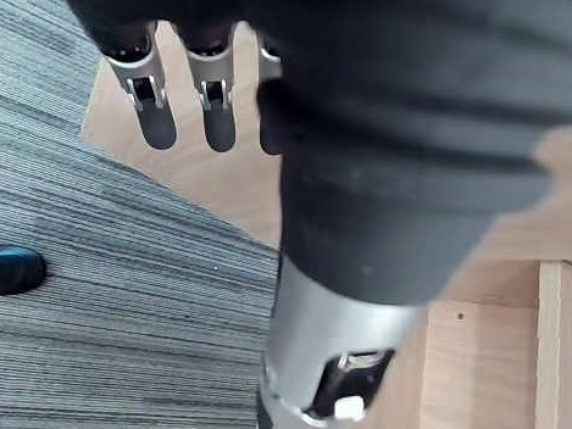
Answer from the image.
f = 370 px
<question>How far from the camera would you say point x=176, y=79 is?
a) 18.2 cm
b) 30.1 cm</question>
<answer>b) 30.1 cm</answer>
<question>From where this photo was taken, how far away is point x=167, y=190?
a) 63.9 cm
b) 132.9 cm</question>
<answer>a) 63.9 cm</answer>
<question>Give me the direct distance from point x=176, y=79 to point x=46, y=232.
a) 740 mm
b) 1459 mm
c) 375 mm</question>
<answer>c) 375 mm</answer>
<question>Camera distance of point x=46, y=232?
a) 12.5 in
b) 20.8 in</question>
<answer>b) 20.8 in</answer>
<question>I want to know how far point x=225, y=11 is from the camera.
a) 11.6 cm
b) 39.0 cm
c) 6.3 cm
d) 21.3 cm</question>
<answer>c) 6.3 cm</answer>
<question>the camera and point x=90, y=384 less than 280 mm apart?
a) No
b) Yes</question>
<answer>a) No</answer>
